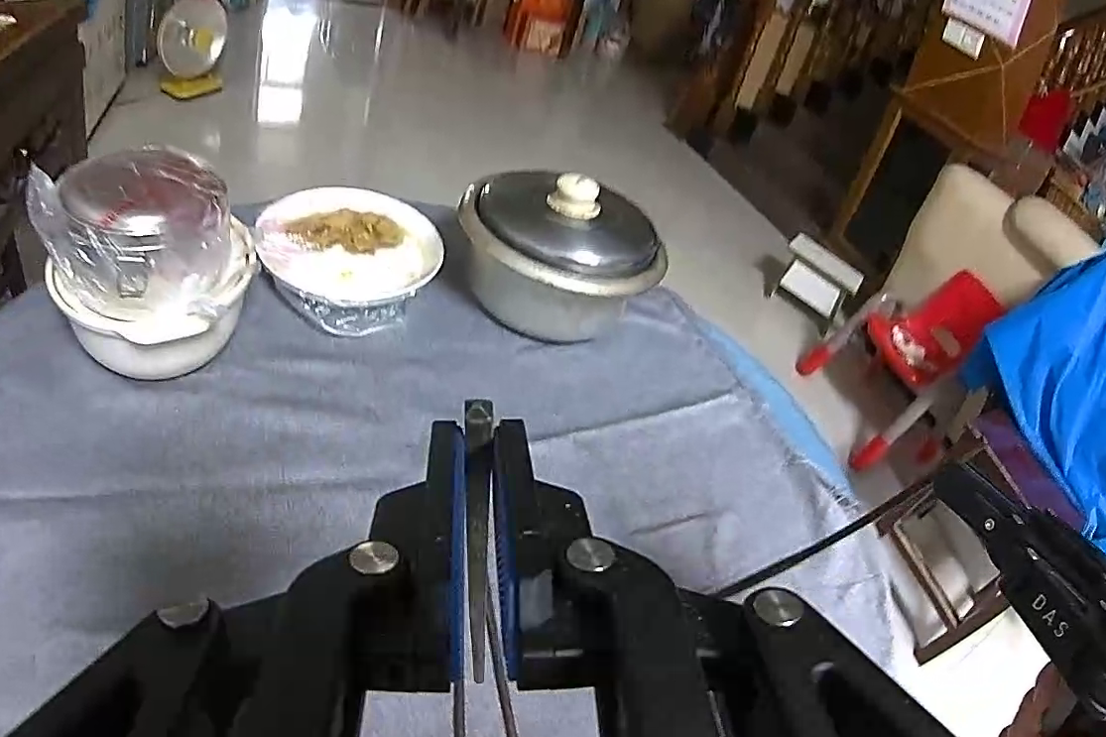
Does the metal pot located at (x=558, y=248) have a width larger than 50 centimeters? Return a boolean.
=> false
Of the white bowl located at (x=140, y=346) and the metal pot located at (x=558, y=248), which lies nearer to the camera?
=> the white bowl
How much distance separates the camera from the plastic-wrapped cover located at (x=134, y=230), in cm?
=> approximately 38.4 centimeters
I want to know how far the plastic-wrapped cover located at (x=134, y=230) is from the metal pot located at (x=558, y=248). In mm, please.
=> approximately 365 millimeters
